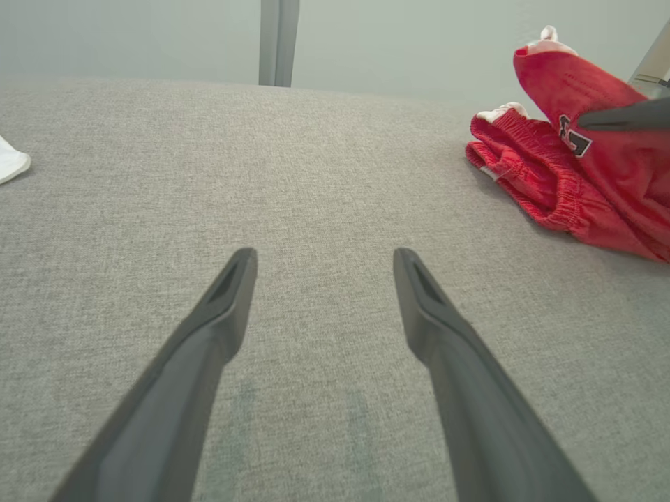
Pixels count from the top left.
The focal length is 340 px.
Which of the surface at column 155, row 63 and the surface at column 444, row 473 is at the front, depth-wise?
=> surface at column 444, row 473
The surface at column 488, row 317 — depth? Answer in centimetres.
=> 19.3
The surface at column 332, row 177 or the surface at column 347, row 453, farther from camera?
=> surface at column 332, row 177
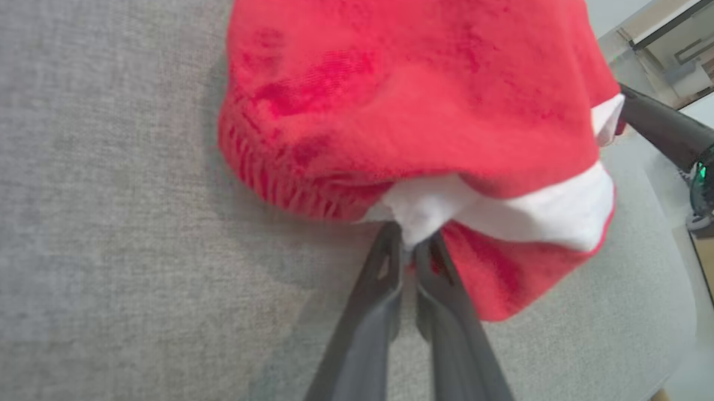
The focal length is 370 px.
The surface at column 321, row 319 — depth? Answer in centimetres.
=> 11.6
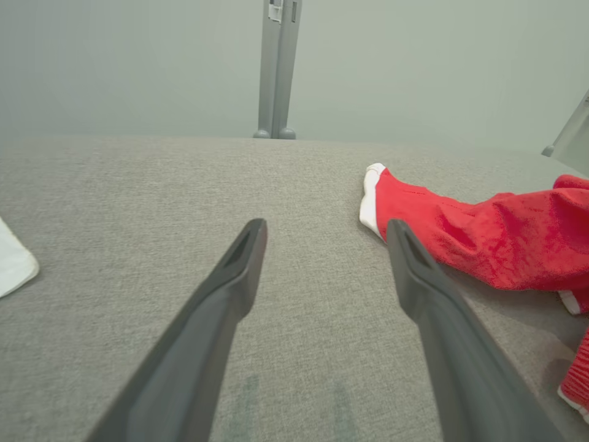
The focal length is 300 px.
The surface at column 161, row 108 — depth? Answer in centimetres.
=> 62.7
